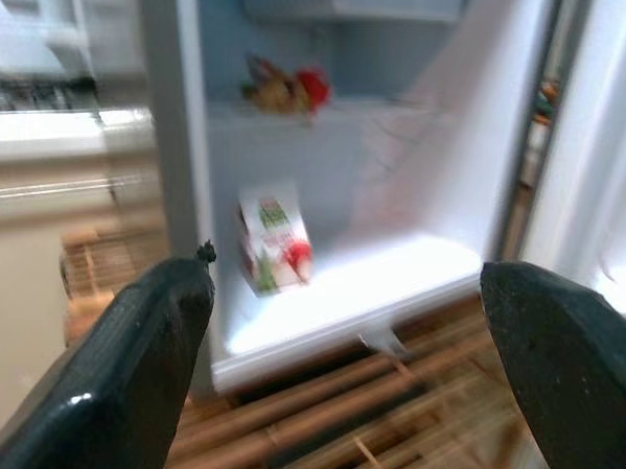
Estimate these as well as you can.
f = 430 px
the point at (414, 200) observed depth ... 62.8 cm
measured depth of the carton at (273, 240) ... 45.8 cm
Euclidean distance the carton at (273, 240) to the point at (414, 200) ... 26.3 cm
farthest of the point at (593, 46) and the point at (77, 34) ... The point at (77, 34)
